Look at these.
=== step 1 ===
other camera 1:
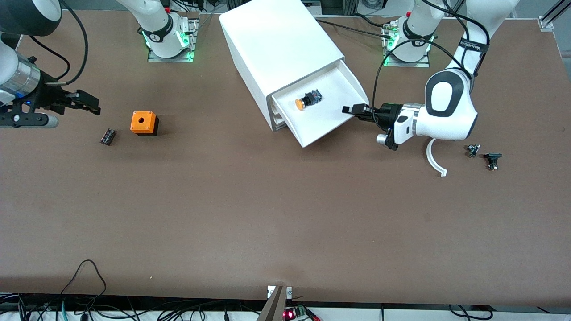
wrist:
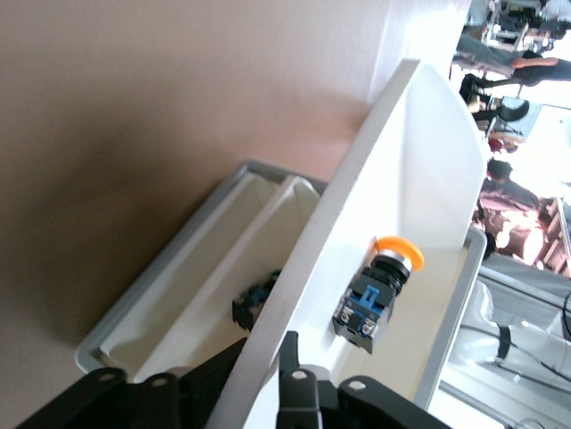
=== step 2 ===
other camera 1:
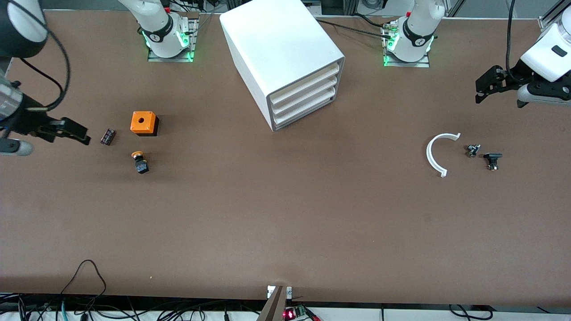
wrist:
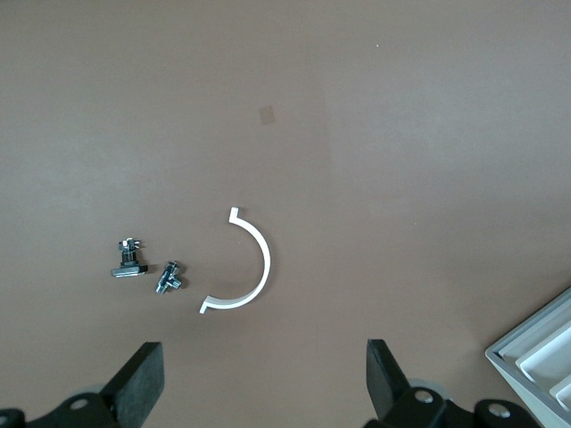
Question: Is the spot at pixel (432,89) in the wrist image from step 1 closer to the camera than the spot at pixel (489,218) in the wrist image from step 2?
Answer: Yes

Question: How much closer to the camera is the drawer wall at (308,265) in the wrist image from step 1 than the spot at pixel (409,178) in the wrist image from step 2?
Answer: 43.8 cm

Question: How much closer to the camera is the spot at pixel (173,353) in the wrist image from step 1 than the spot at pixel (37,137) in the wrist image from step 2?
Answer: 29.1 cm

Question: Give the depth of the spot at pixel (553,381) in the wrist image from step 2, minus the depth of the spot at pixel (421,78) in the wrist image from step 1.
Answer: 27.8 cm

